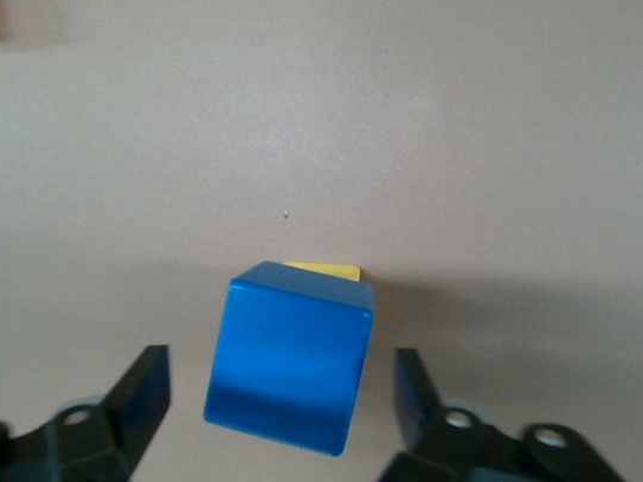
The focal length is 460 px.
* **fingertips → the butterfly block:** Not in the image.
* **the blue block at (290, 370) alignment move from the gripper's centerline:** Right: 0.1 centimeters / down: 0.4 centimeters.
